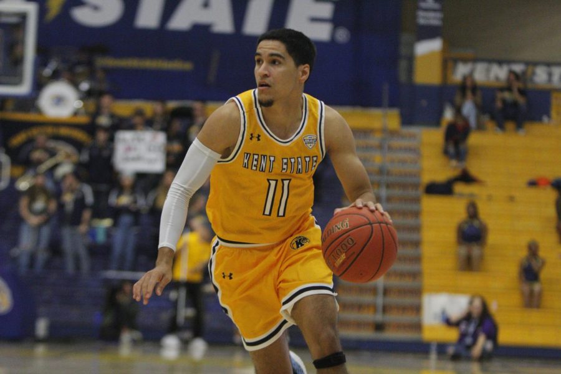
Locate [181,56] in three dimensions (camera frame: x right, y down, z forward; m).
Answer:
(-2.51, -3.32, 21.59)

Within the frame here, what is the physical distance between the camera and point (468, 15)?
23.4 m

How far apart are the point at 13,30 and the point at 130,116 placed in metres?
5.99

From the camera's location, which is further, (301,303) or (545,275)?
(545,275)

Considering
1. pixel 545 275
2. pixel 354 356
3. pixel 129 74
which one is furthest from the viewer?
pixel 129 74

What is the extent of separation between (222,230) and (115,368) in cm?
535

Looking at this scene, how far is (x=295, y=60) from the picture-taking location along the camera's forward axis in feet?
15.7

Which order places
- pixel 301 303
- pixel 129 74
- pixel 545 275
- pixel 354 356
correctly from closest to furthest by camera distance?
pixel 301 303
pixel 354 356
pixel 545 275
pixel 129 74

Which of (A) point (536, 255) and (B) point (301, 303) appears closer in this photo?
(B) point (301, 303)

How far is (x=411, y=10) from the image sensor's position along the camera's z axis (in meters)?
22.3

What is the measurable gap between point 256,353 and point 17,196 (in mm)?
14152

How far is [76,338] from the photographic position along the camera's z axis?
1412 cm

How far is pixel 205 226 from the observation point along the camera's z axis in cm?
1316

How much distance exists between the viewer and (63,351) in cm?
1204

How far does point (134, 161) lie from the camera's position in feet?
50.9

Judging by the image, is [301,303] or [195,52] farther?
[195,52]

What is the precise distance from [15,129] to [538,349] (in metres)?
12.1

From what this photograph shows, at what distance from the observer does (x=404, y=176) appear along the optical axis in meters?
18.3

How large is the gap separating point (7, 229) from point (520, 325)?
9987mm

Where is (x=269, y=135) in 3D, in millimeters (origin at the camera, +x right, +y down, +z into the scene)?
(-61, -288, 4758)

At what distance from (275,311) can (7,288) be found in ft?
31.0

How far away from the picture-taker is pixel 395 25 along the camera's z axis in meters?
21.7

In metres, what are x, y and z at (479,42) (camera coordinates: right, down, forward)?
(5.61, -4.07, 23.95)
